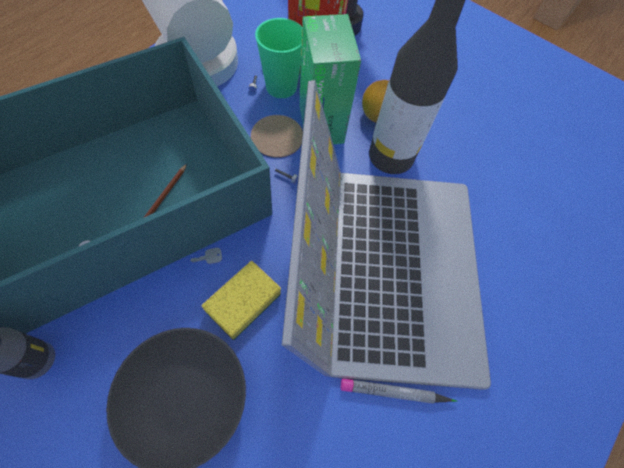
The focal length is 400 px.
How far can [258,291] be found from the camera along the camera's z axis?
520mm

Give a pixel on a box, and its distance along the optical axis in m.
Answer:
(330, 69), 0.521 m

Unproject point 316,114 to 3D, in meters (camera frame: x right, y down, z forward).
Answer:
(0.005, -0.138, 0.465)

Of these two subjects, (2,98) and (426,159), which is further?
(426,159)

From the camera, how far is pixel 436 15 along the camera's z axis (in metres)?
0.430

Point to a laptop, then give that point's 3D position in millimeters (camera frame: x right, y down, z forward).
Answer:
(381, 274), at (96, 55, 555)

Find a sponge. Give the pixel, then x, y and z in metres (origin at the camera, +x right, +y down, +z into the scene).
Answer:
[242, 299], at (-0.089, 0.084, 0.514)

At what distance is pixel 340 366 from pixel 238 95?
18.80 inches

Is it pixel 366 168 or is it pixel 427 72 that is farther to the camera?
pixel 366 168

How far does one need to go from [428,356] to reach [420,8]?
2.300 ft

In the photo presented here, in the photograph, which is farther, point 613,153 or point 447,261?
point 613,153

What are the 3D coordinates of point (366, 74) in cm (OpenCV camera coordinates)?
(10.0, -29.1, 73.9)

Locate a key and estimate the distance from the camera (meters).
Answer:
[210, 257], 0.562 meters

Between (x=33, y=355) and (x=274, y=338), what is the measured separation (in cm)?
27.2

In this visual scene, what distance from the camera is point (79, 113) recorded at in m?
0.587

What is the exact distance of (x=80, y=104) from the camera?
22.70 inches

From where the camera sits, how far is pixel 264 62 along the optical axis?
0.638 m

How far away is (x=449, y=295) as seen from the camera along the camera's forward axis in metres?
0.548

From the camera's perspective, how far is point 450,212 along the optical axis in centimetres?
60.5

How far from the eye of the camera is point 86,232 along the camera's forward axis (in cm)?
56.7

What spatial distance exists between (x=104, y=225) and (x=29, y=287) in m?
0.155
